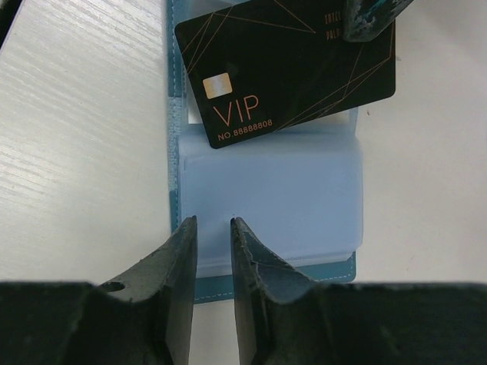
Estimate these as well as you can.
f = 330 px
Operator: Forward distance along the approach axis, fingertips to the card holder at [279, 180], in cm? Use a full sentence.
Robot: The approach-axis offset between the TCP and the card holder at [279, 180] is 2.3 centimeters.
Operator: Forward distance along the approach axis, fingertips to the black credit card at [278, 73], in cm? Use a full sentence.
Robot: The approach-axis offset between the TCP and the black credit card at [278, 73] is 3.9 centimeters.
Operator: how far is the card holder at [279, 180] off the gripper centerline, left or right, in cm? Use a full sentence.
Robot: Laterally, the card holder at [279, 180] lies away from the gripper tips by 3.2 centimeters to the right.
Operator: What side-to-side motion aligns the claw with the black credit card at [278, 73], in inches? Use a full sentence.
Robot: The side offset from the fingertips to the black credit card at [278, 73] works out to 1.1 inches to the right.
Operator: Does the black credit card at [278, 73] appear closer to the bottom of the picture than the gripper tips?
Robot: No.
